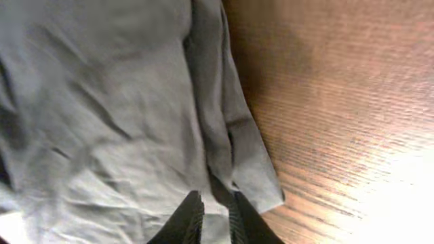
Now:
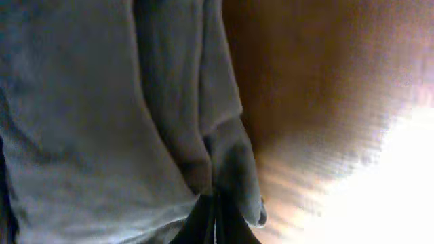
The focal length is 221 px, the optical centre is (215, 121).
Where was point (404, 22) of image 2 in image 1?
[326, 76]
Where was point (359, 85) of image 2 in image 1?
[310, 107]
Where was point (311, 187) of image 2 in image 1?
[291, 173]
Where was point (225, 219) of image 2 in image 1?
on the gripper
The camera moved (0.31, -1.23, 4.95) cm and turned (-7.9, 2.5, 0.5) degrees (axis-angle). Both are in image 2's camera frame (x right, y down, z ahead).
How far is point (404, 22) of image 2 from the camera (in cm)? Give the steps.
In image 1: (326, 76)
Lens distortion: small
With the camera's turn undone = (326, 76) rotated by (7.9, -2.5, -0.5) degrees = (318, 43)
Shift in x = 318 − 404 = -86 px
Pixels from centre = 318 − 215 = 103 px
Depth = (focal length × move right − pixels from centre × move ahead) / shift = (221 × 0.31 − 103 × 4.95) / (-86) = (68.51 − 509.85) / (-86) = -441.34 / (-86) = 5.1 cm
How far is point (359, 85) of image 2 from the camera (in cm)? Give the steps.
In image 1: (310, 107)
Lens distortion: small
With the camera's turn undone = (310, 107) rotated by (7.9, -2.5, -0.5) degrees = (300, 76)
Shift in x = 300 − 359 = -59 px
Pixels from centre = 300 − 215 = 85 px
Depth = (focal length × move right − pixels from centre × move ahead) / shift = (221 × 0.31 − 85 × 4.95) / (-59) = (68.51 − 420.75) / (-59) = -352.24 / (-59) = 6.0 cm
